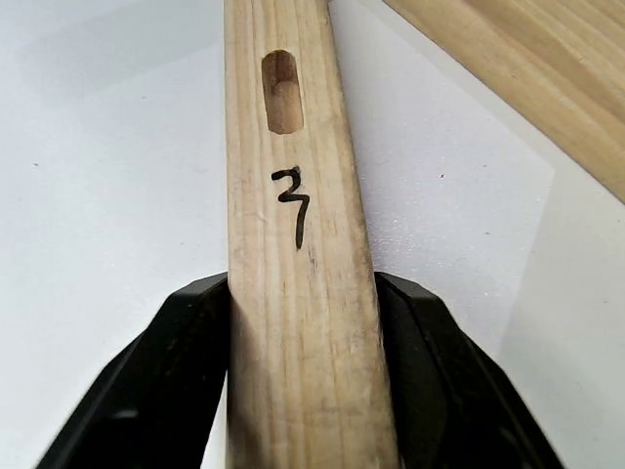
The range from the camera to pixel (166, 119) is 0.134 m.
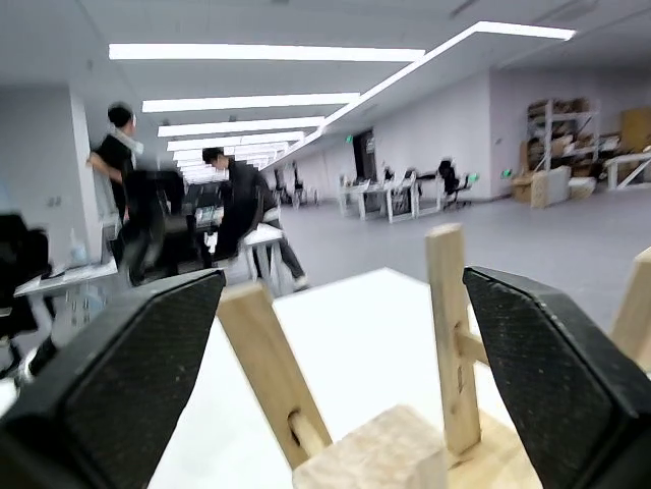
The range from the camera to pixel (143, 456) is 0.064 m.
